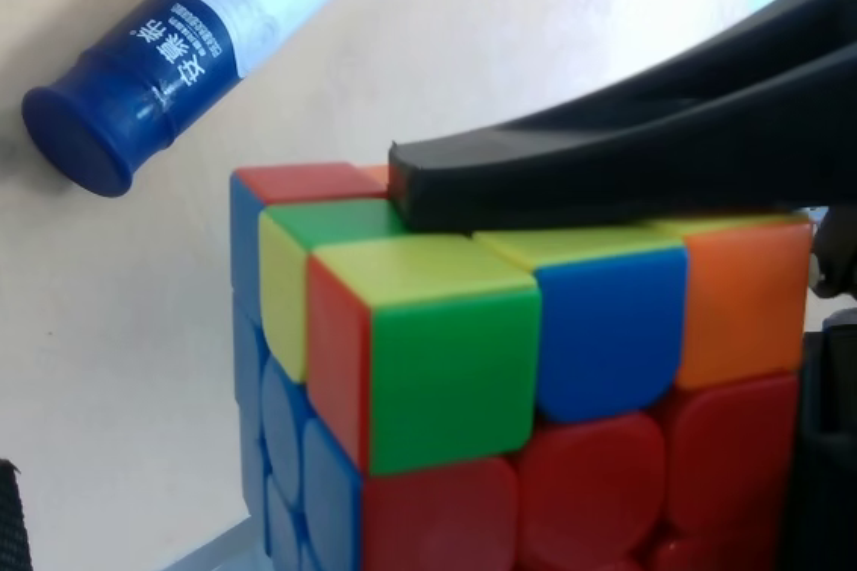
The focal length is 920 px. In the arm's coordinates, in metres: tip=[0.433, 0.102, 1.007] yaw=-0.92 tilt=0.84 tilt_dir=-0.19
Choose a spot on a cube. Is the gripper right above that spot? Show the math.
Cube: at (524, 464)
Going straight down, the gripper lands at: (405, 513)
Gap right in the image: about 0.000 m
Gap up in the image: about 0.006 m
Image right, in the arm's axes = (cos(yaw), sin(yaw)) = (cos(-0.92), sin(-0.92)) = (0.606, -0.796)
Image up, in the arm's axes = (-sin(yaw), cos(yaw)) = (0.796, 0.606)
Move = gap right * image right + gap up * image up = 0.000 * (0.606, -0.796) + 0.006 * (0.796, 0.606) = (0.005, 0.004) m
Goal = tip + move = (0.433, 0.102) + (0.005, 0.004) = (0.438, 0.106) m
Distance to move = sqrt(0.005^2 + 0.004^2) = 0.006 m
Lined up (within 0.02 m)? 0.006 < 0.02, so yes
